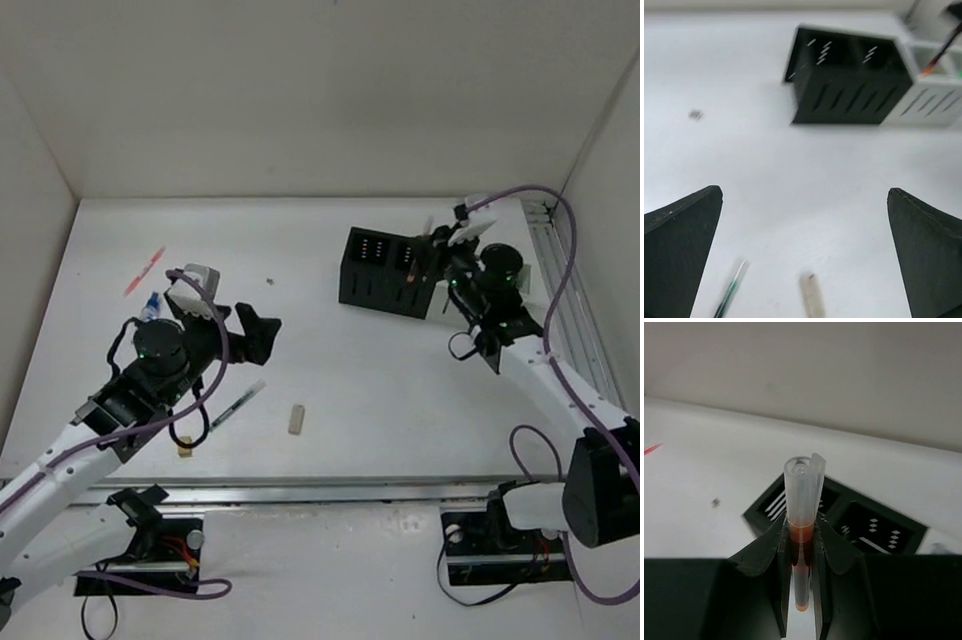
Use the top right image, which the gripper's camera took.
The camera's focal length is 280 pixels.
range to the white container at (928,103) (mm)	509
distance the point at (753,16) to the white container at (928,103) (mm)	428
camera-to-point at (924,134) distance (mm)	576
